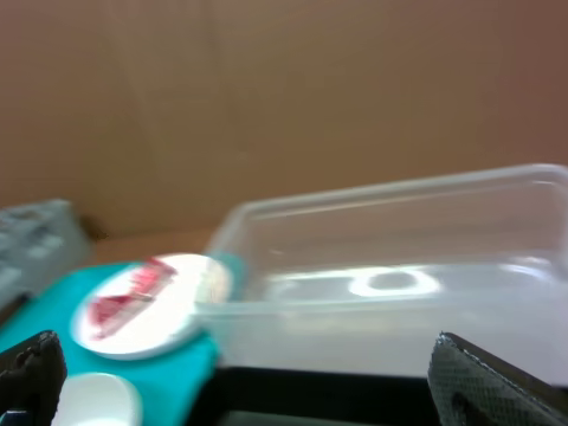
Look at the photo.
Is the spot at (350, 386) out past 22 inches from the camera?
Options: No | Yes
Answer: No
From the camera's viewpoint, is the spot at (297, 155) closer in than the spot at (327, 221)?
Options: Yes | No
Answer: No
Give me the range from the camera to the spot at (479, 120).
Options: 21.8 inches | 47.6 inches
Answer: 21.8 inches
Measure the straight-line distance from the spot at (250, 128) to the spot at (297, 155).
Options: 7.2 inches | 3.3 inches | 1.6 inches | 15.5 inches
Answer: 3.3 inches
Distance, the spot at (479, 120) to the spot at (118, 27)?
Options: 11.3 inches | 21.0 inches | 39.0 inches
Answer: 21.0 inches
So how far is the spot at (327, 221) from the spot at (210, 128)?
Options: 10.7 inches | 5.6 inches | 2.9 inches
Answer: 10.7 inches
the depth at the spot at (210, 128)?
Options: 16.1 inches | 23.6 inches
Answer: 23.6 inches
